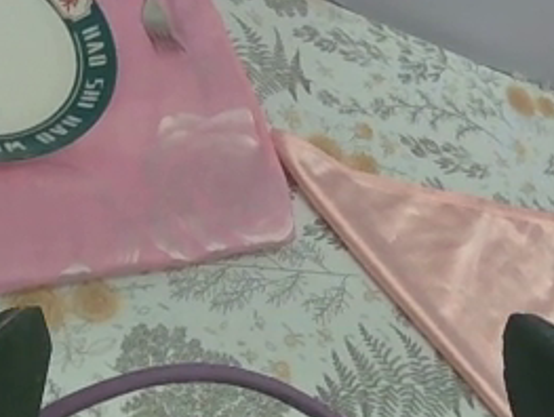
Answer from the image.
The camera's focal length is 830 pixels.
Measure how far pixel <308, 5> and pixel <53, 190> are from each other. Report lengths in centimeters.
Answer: About 34.3 cm
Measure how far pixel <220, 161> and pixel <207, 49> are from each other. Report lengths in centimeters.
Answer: About 10.6 cm
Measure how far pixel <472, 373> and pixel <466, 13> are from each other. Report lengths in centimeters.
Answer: About 37.5 cm
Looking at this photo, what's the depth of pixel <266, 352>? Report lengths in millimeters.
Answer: About 588 mm
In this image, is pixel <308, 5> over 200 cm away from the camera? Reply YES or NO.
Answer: NO
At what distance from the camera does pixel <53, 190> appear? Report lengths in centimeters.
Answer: About 55.0 cm
